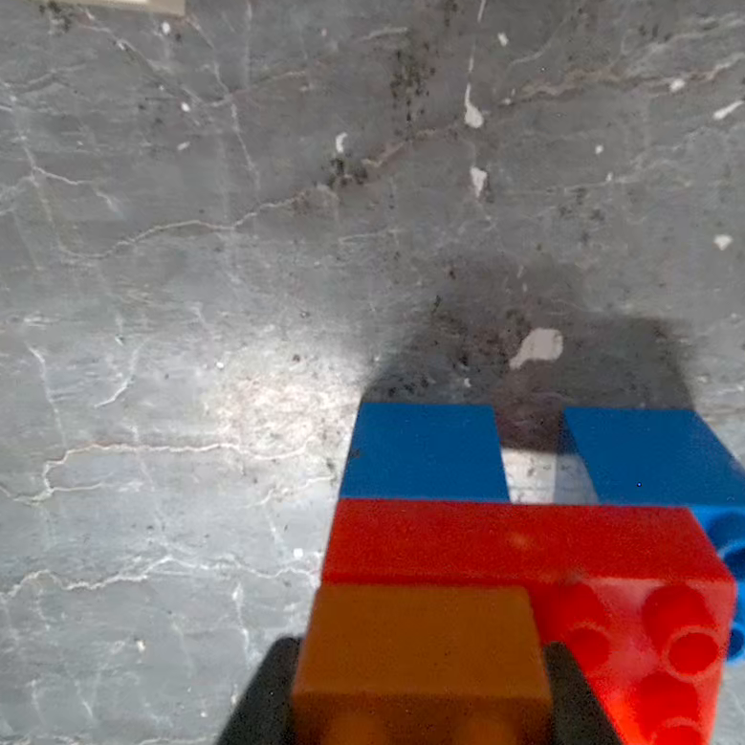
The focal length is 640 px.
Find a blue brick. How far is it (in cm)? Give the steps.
Pixel: (424, 449)
Endpoints: (350, 449), (501, 453)
Apparent size = √((501 - 350)² + (453 - 449)²) = 151 px
Physical size ≈ 3.1 cm
Distance = focal length × physical size / apparent size = 640 × 3.1 / 151 = 13.1 cm
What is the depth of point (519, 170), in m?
0.137
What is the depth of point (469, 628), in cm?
8.4
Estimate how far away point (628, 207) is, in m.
0.139
